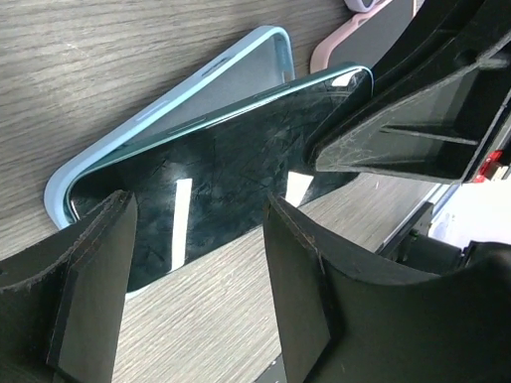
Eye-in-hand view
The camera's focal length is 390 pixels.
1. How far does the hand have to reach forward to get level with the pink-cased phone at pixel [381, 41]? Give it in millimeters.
179
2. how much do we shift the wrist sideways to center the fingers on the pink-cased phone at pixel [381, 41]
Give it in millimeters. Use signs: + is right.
141
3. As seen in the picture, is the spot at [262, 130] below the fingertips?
no
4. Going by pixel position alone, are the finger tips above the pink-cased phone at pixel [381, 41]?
no
